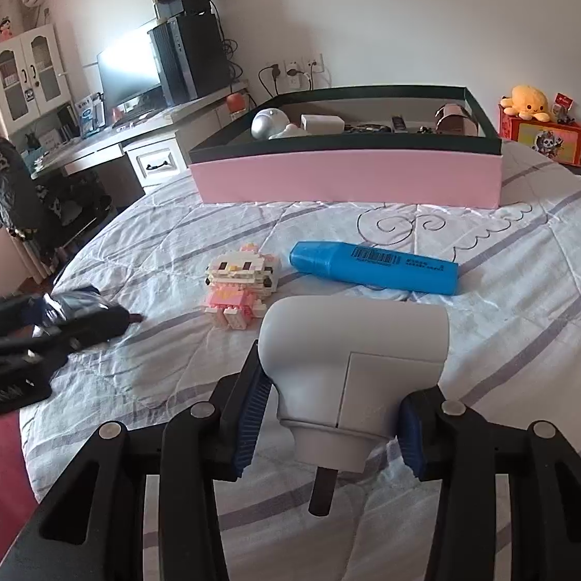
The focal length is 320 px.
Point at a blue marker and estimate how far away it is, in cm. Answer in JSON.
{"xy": [372, 266], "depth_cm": 18.0}
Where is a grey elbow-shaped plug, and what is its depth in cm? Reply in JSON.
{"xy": [357, 345], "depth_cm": 8.2}
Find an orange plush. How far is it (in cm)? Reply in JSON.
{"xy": [528, 103], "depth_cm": 84.9}
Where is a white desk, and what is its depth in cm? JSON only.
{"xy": [144, 148], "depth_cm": 99.5}
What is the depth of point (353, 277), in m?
0.18
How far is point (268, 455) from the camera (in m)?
0.12
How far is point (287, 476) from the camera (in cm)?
11.0
